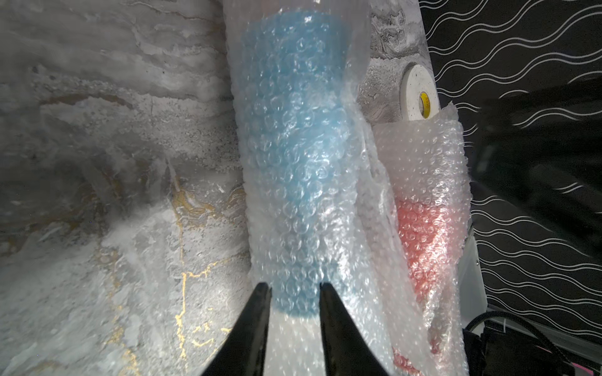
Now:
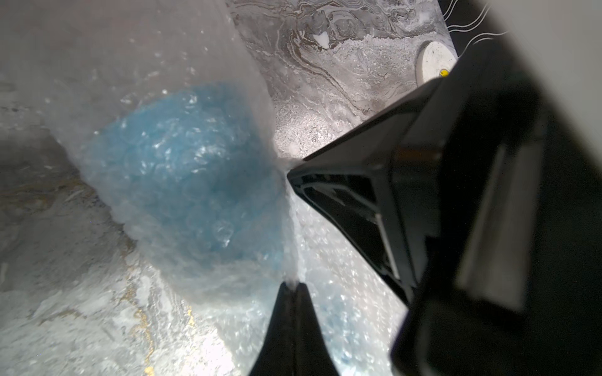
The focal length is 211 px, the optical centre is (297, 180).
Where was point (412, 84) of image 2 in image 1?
[396, 105]
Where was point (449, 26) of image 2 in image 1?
[429, 47]
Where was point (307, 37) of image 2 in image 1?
hidden
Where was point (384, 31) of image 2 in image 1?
[376, 51]
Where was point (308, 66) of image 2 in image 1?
hidden
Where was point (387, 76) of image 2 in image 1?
[375, 96]
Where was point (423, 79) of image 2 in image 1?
[406, 101]
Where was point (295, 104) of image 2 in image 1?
hidden
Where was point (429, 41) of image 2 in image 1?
[413, 64]
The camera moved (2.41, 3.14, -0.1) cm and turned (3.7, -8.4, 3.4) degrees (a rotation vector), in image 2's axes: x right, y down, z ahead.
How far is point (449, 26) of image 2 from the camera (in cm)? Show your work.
In image 1: (429, 47)
Lens distortion: small, but non-square pixels can throw off triangulation
Depth by eye ~ 40.8 cm
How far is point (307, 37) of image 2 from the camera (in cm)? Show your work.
In image 1: hidden, so can't triangulate
Depth by eye ~ 22.0 cm
